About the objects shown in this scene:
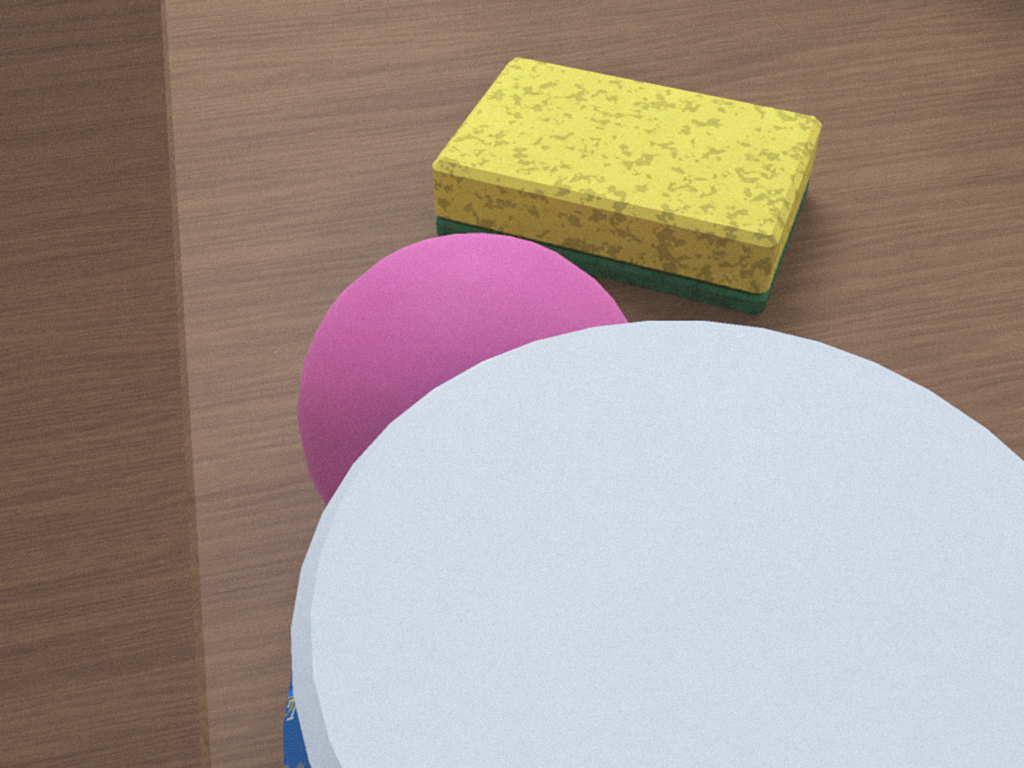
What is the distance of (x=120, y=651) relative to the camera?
101.3cm

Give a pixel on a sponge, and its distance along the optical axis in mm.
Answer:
(632, 180), 289 mm

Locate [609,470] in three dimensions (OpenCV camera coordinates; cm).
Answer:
(1.0, 0.9, 11.6)

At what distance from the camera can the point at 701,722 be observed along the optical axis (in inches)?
3.82

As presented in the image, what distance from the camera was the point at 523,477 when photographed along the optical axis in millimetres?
116

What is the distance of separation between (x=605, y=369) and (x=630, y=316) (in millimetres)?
166

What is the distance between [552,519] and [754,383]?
0.029 meters

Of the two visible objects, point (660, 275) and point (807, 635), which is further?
point (660, 275)

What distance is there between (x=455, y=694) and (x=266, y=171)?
0.259m

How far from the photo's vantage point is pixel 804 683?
0.327 feet

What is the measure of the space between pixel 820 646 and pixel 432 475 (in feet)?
0.131

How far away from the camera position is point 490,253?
204 millimetres

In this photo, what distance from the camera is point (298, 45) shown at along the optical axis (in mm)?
383

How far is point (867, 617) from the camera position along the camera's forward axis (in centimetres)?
10.4

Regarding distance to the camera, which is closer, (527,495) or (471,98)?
(527,495)

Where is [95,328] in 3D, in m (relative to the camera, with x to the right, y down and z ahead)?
(-0.464, -0.062, 1.301)

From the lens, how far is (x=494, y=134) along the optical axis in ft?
0.996

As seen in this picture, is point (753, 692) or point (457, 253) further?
point (457, 253)
